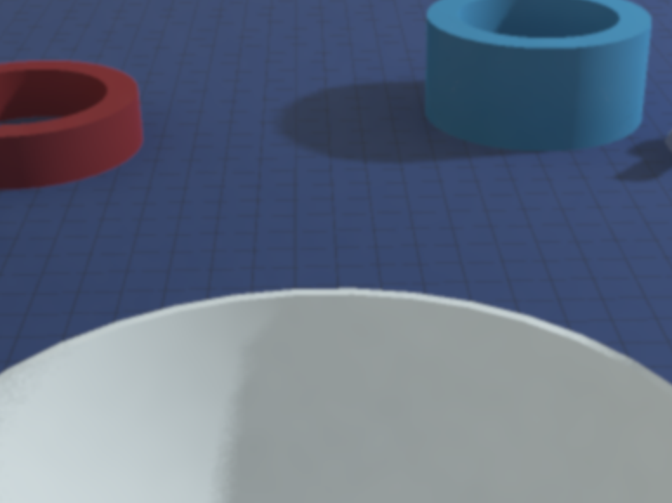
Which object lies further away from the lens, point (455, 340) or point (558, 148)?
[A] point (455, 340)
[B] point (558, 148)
B
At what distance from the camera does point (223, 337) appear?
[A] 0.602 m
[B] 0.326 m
B
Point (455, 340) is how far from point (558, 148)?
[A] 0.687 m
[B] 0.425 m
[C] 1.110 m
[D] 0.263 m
D
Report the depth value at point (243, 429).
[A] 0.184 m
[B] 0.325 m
B
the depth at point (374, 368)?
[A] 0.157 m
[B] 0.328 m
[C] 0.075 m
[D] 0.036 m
B
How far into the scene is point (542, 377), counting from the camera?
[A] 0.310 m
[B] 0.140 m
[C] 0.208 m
A
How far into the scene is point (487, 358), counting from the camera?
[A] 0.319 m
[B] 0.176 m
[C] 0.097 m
A
